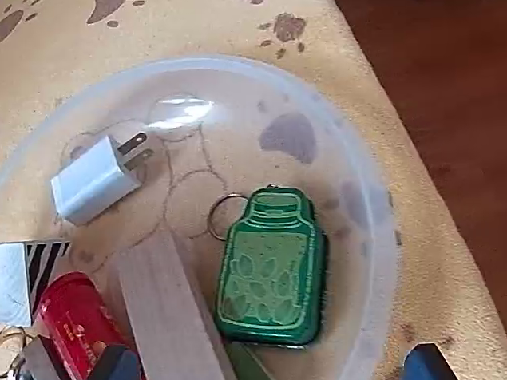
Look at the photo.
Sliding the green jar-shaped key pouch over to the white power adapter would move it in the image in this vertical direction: up.
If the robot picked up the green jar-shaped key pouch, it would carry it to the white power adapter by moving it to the left in the frame.
